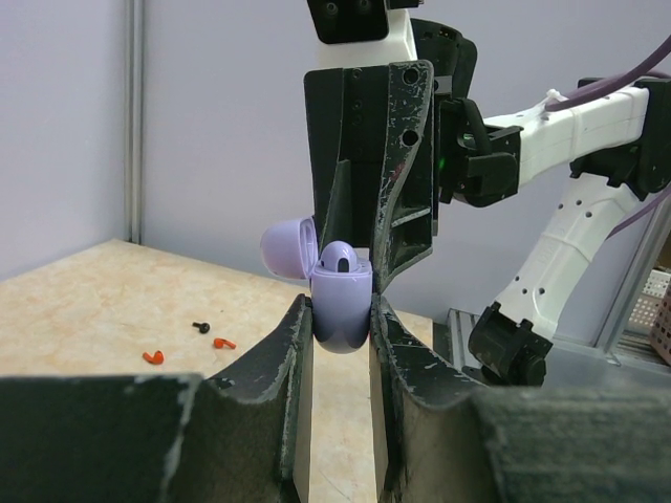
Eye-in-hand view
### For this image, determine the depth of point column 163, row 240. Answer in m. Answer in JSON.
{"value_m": 0.938}

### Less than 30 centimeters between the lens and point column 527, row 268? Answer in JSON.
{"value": false}

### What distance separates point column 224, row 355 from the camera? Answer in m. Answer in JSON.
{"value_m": 0.578}

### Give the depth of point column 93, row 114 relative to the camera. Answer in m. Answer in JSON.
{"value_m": 0.764}

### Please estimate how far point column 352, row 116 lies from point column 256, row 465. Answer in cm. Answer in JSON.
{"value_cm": 19.7}

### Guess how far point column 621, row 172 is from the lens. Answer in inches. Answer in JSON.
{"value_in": 17.3}

